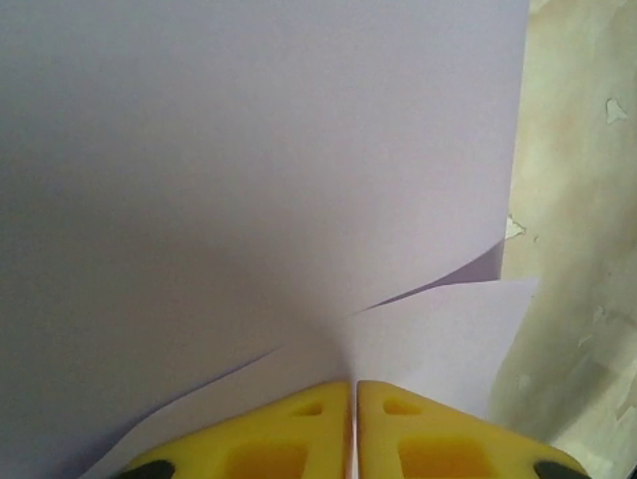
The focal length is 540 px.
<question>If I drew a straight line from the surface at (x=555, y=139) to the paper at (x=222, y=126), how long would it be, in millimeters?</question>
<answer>87mm or so.</answer>
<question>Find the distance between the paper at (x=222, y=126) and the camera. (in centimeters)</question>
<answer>Close to 6cm.</answer>
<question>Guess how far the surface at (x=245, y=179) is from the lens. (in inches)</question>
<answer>3in from the camera.</answer>
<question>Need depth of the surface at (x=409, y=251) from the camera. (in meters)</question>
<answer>It's roughly 0.09m from the lens.</answer>
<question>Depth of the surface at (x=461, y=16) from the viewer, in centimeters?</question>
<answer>Depth: 9cm.</answer>
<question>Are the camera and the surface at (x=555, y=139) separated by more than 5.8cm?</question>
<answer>Yes.</answer>
